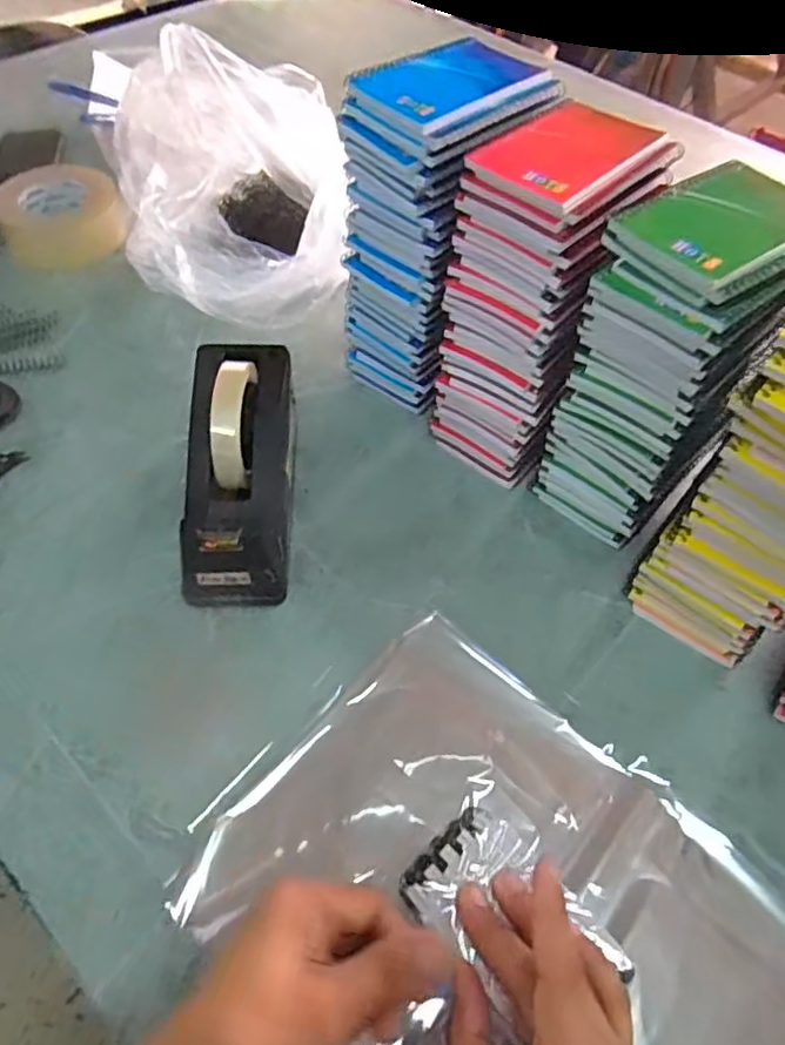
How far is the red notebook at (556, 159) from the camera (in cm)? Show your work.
Endpoints: (465, 165), (673, 141)
Actual size ≈ 14.5 cm
Size in pixels = √((673 − 465)² + (165 − 141)²) = 209 px
Focal length ≈ 700 px
Distance = focal length × actual size ÷ size in pixels = 700 × 14.5 ÷ 209 = 48.6 cm
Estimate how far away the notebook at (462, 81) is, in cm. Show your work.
Endpoints: (345, 97), (553, 79)
Actual size ≈ 15.3 cm
Size in pixels = √((553 − 345)² + (97 − 79)²) = 209 px
Distance = focal length × actual size ÷ size in pixels = 700 × 15.3 ÷ 209 = 51.2 cm
